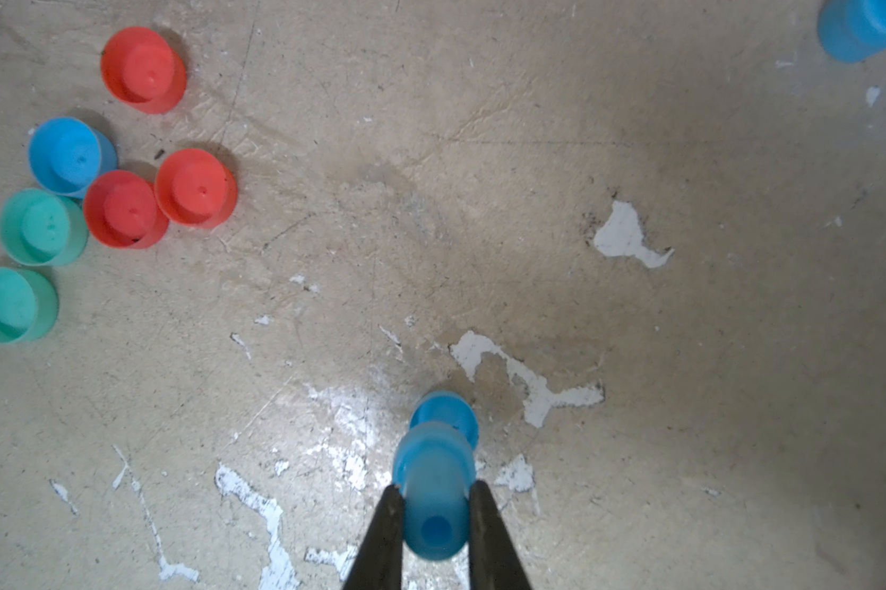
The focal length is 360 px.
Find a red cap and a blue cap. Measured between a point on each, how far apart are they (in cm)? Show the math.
Red cap: at (196, 187), depth ≈ 13.5 cm
Blue cap: at (69, 155), depth ≈ 13.5 cm
Gap across the image ≈ 4.9 cm
Depth gap = 13.5 - 13.5 = 0.0 cm
Total distance = √(gap across the image² + depth gap²) = √(4.9² + 0.0²) = 4.9 cm
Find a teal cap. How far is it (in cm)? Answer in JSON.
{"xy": [11, 306], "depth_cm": 13.4}
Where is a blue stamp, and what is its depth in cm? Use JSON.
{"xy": [436, 473], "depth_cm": 9.5}
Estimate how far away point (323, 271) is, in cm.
13.9
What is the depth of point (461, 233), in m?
0.14
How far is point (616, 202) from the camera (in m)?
0.14
